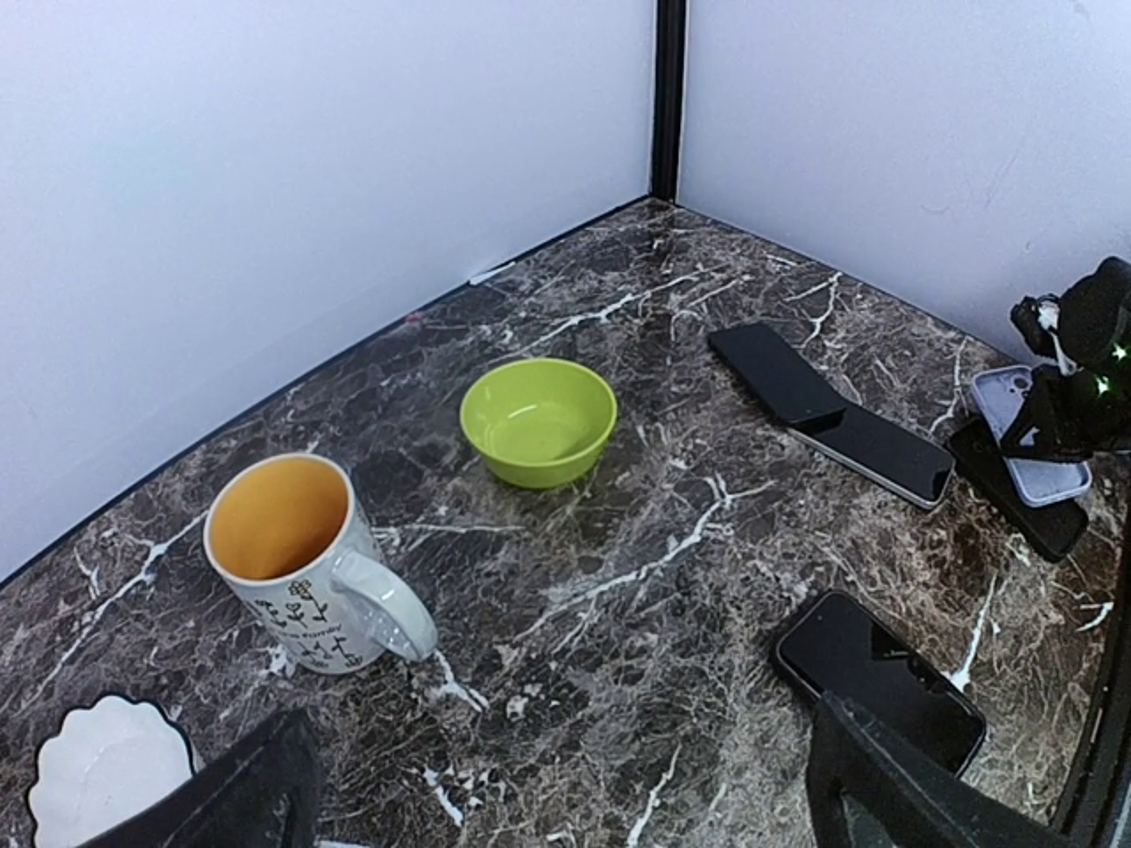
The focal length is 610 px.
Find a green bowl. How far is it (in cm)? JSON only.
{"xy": [539, 416], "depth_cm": 48.6}
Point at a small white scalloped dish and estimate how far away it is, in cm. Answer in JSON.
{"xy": [115, 758], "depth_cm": 28.2}
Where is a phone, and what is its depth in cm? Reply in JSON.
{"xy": [838, 649], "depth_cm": 33.1}
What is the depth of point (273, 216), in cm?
48.3
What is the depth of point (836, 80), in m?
0.59
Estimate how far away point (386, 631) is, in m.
0.33
